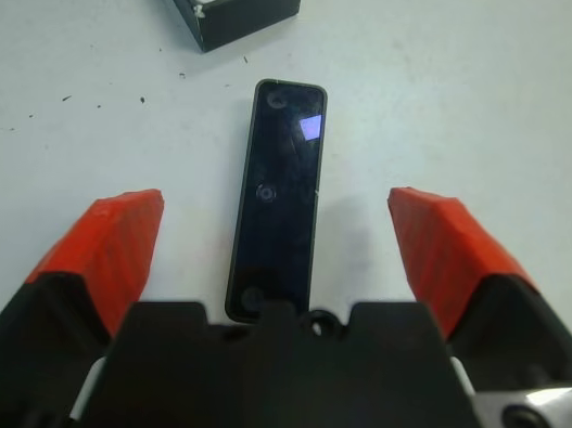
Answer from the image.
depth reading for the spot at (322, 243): 12.2 cm
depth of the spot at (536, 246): 12.8 cm
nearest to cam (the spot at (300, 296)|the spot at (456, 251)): the spot at (456, 251)
